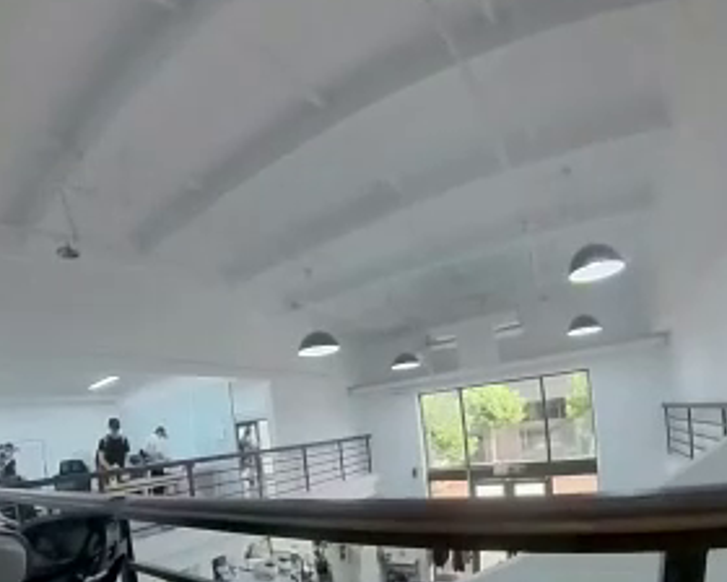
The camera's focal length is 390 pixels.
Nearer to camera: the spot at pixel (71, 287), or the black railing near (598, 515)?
the black railing near (598, 515)
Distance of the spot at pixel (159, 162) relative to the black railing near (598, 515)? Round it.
3.8m
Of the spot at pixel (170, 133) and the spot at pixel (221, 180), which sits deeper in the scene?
the spot at pixel (221, 180)
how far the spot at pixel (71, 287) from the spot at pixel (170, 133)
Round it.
2.2m
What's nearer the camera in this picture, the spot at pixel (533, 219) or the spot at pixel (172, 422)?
the spot at pixel (172, 422)
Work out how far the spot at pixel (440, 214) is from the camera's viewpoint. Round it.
5.0m
